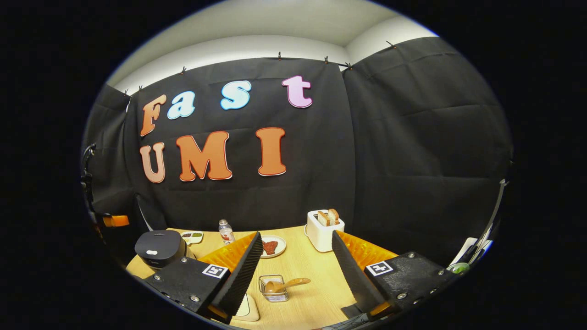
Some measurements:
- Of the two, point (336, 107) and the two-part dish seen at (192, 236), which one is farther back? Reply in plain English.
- point (336, 107)
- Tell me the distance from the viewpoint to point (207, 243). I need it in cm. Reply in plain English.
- Approximately 61.7 cm.
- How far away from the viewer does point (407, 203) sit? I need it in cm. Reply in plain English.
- The camera is 56.7 cm from point (407, 203).
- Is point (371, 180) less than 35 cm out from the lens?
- No
